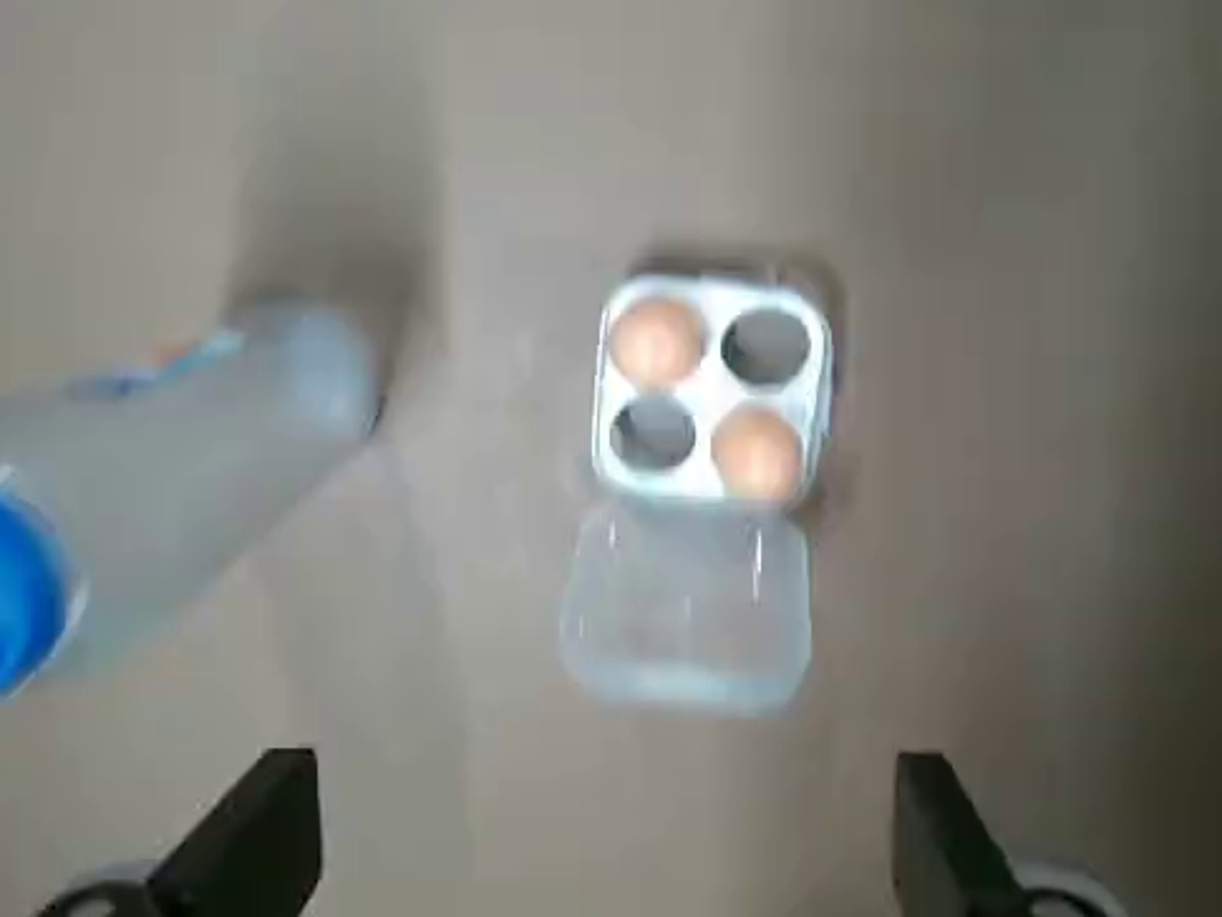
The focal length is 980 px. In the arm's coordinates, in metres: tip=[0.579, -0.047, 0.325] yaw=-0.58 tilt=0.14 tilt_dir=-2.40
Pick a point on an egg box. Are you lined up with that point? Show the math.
Egg box: at (714, 384)
Spot straight below the gripper: (680, 387)
Error right in the picture ≈ 0.016 m
Error up in the picture ≈ 0.002 m
Picture right, in the arm's axes = (cos(yaw), sin(yaw)) = (cos(-0.58), sin(-0.58)) = (0.836, -0.548)
Picture up, in the arm's axes = (-sin(yaw), cos(yaw)) = (0.548, 0.836)
Move = error right · picture right + error up · picture up = 0.016 · (0.836, -0.548) + 0.002 · (0.548, 0.836) = (0.014, -0.007) m
Goal = tip + move = (0.579, -0.047) + (0.014, -0.007) = (0.593, -0.054) m
Distance to move = √(0.014² + (-0.007)²) = 0.016 m
Lined up (within 0.02 m)? 0.016 < 0.02, so yes
